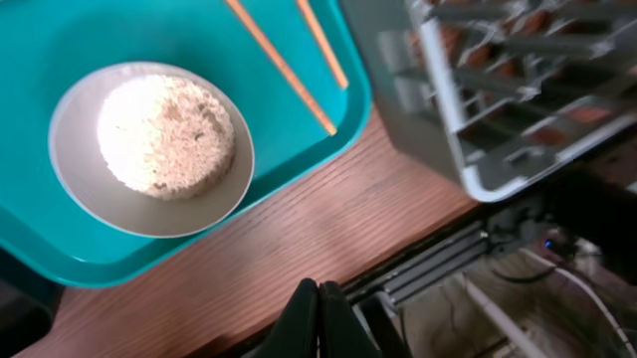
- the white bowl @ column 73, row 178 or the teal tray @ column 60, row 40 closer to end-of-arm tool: white bowl
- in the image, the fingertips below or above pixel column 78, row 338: above
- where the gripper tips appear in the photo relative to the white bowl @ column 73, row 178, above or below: below
